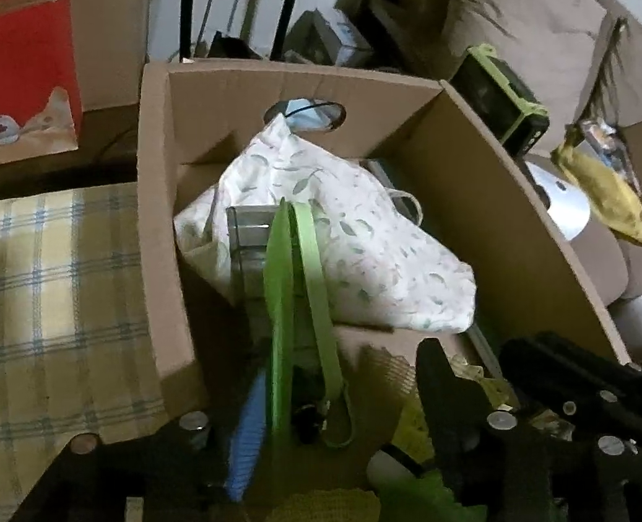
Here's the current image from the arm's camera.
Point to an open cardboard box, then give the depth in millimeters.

(158, 236), 135 mm

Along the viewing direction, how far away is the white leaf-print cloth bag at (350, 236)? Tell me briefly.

Somewhere near 205 mm.

